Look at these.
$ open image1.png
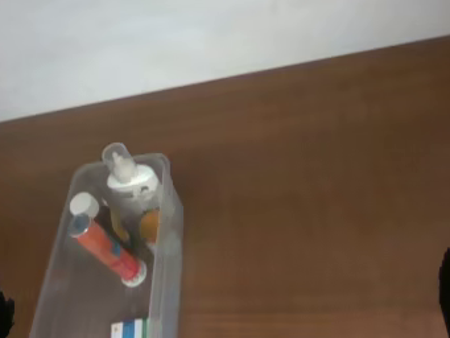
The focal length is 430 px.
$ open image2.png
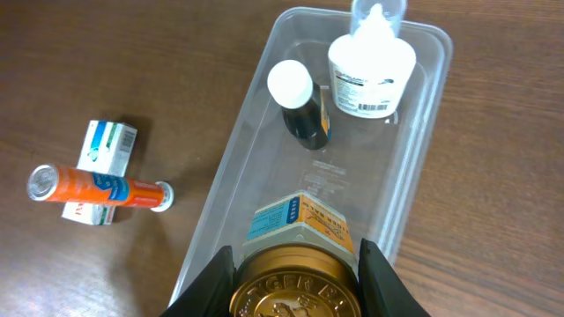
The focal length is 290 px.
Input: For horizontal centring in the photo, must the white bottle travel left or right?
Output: left
